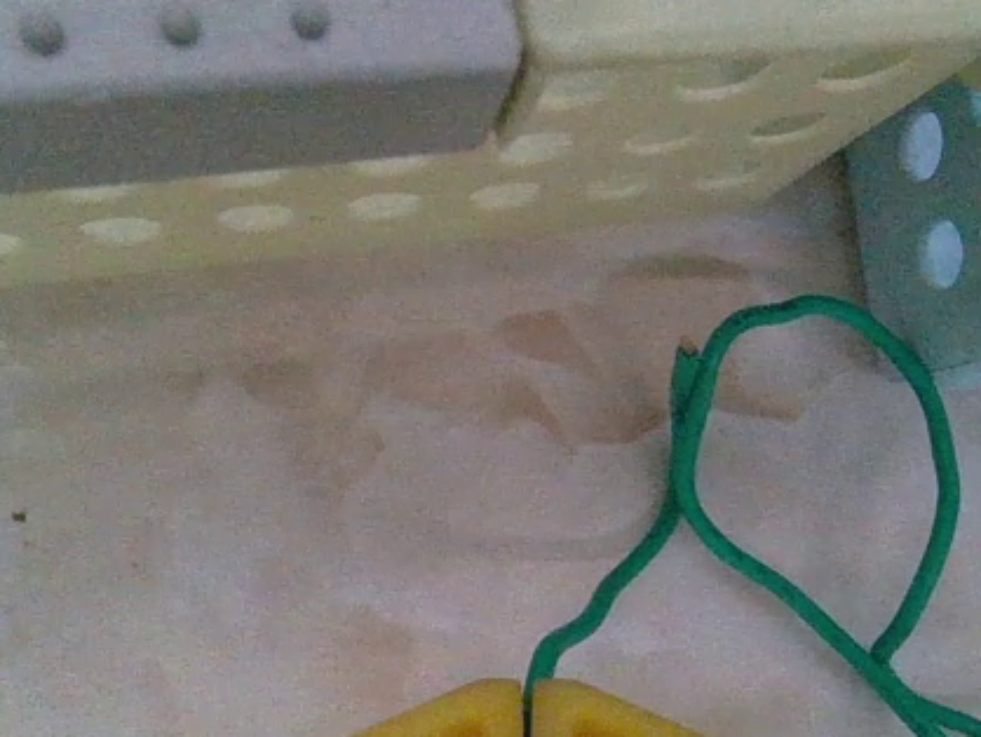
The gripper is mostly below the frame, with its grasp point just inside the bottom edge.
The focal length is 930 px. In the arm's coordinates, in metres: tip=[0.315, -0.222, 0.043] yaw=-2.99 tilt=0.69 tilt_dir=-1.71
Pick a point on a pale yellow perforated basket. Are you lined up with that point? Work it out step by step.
Pale yellow perforated basket: at (726, 22)
Spot straight below the gripper: (475, 694)
Gap right in the picture ≈ -0.001 m
Gap up in the picture ≈ 0.046 m
Picture right, in the arm's axes = (cos(yaw), sin(yaw)) = (cos(-2.99), sin(-2.99)) = (-0.989, -0.151)
Picture up, in the arm's axes = (-sin(yaw), cos(yaw)) = (0.151, -0.989)
Move = gap right · picture right + gap up · picture up = -0.001 · (-0.989, -0.151) + 0.046 · (0.151, -0.989) = (0.008, -0.045) m
Target = tip + move = (0.315, -0.222) + (0.008, -0.045) = (0.323, -0.267) m
Length of the move = √(0.008² + (-0.045)²) = 0.046 m
Lined up (within 0.02 m)? 0.046 ≥ 0.02, so no
